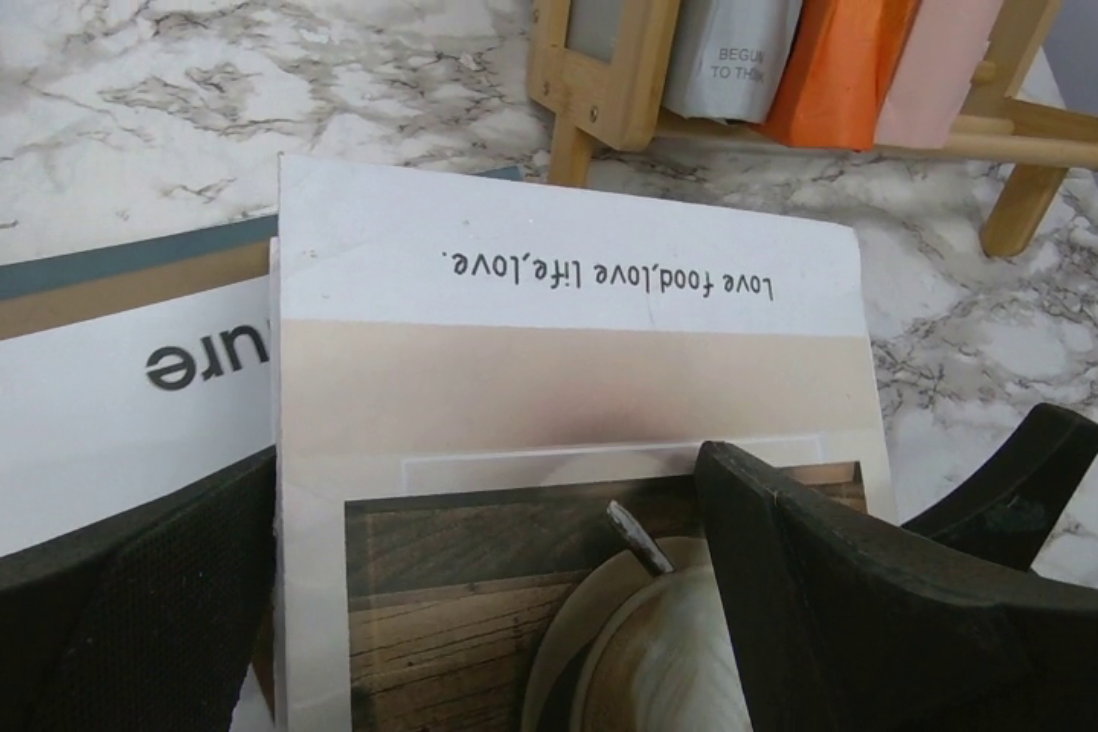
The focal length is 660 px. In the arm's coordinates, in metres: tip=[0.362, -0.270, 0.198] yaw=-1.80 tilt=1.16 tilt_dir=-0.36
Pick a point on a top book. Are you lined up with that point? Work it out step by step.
Top book: pixel (563, 351)
Where the gripper would land, going straight down: (496, 456)
Offset right in the picture ≈ 0.011 m
Offset up in the picture ≈ 0.021 m
Picture right, in the arm's axes = (cos(yaw), sin(yaw)) = (cos(-1.80), sin(-1.80)) = (-0.227, -0.974)
Picture up, in the arm's axes = (-sin(yaw), cos(yaw)) = (0.974, -0.227)
Move = offset right · picture right + offset up · picture up = 0.011 · (-0.227, -0.974) + 0.021 · (0.974, -0.227) = (0.018, -0.015) m
Target = tip + move = (0.362, -0.270) + (0.018, -0.015) = (0.380, -0.285) m
Length of the move = √(0.018² + (-0.015)²) = 0.023 m
Lined up (within 0.02 m)? 0.023 ≥ 0.02, so no
